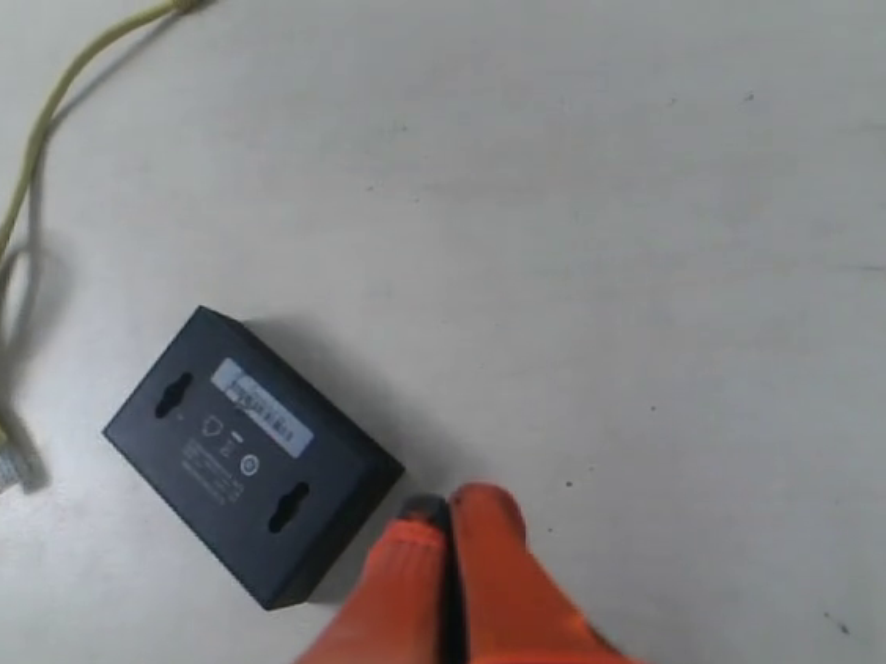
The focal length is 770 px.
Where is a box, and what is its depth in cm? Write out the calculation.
Position in the image: (249, 449)
Edge pixels: (147, 373), (346, 547)
Span in the image = √((346 − 147)² + (547 − 373)²) = 264 px
Real span ≈ 8.6 cm
Depth = focal length × real span / span in the image = 770 × 8.6 / 264 = 25.1 cm
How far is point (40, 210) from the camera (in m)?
0.32
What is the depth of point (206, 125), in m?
0.30
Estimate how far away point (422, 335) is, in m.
0.25
